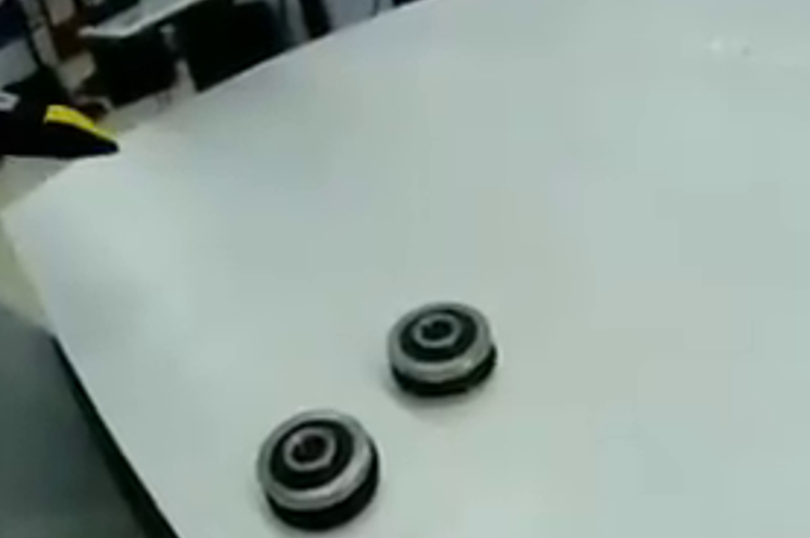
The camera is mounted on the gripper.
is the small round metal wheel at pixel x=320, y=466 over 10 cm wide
No.
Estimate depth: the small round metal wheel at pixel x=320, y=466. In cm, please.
About 20.6 cm.
